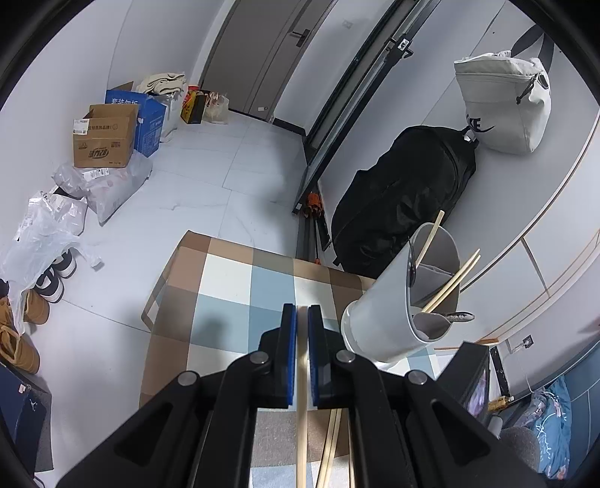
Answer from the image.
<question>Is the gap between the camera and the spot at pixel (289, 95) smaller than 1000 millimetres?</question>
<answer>nope</answer>
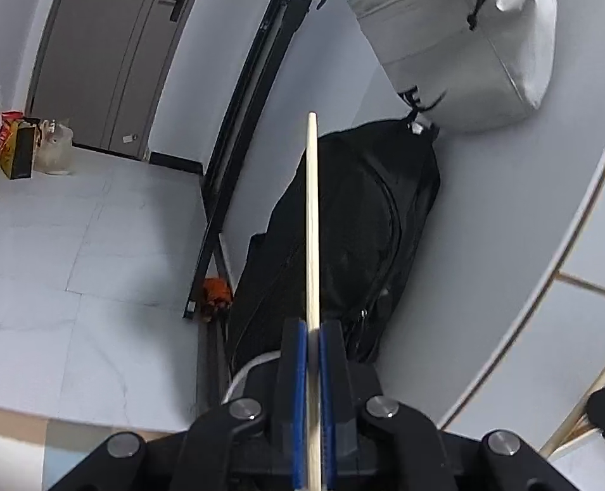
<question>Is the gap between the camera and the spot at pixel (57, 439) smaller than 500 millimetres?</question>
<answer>yep</answer>
